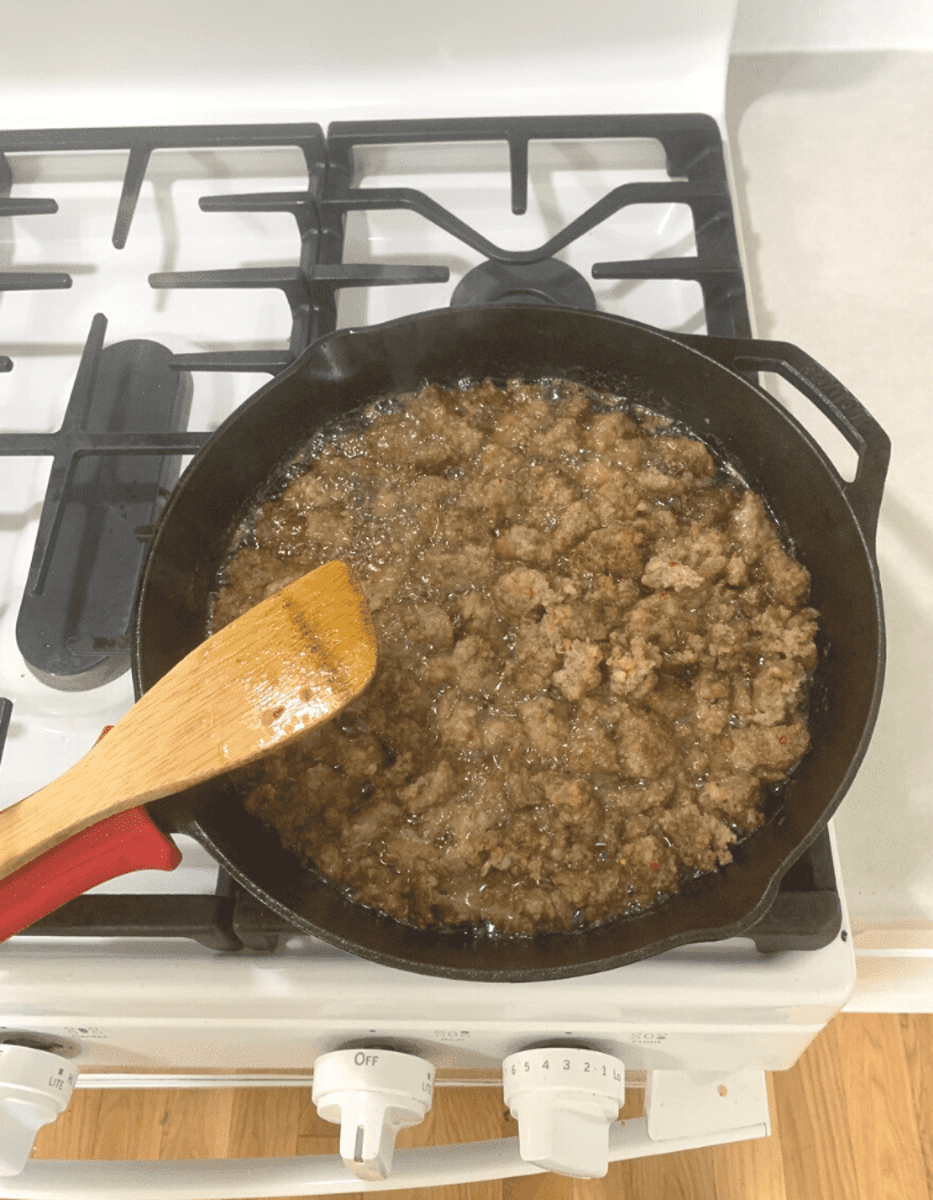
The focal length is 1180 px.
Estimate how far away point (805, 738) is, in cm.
48.8
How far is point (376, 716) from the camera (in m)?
0.489
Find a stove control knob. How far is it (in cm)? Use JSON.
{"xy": [564, 1107], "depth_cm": 43.3}
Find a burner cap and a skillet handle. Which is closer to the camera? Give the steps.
Burner cap: pixel (524, 286), depth ≈ 56.2 cm
Skillet handle: pixel (825, 403), depth ≈ 48.1 cm
Comparison: 48.1 < 56.2
Closer to the camera: skillet handle
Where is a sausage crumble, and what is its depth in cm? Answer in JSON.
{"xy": [535, 659], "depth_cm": 49.3}
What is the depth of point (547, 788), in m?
0.480
